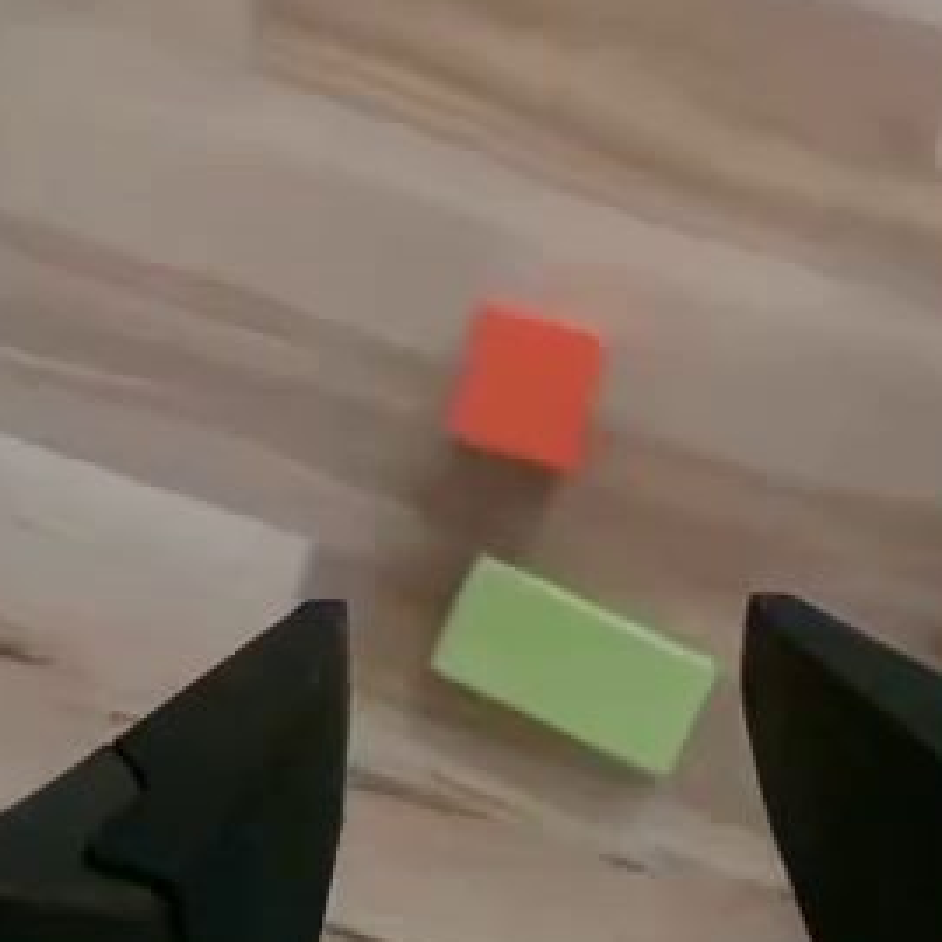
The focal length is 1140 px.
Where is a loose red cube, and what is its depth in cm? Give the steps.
Pixel: (530, 386)
Endpoints: (509, 457), (547, 315)
Apparent size = sqrt((547 - 509)^2 + (457 - 315)^2) = 147 px
Real size: about 3.2 cm
Depth = focal length * real size / apparent size = 1140 * 3.2 / 147 = 24.8 cm
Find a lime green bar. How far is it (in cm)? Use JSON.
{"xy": [576, 660], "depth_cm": 26.1}
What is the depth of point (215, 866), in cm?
6.5
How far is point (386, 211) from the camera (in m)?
0.28
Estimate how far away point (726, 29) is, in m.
0.28
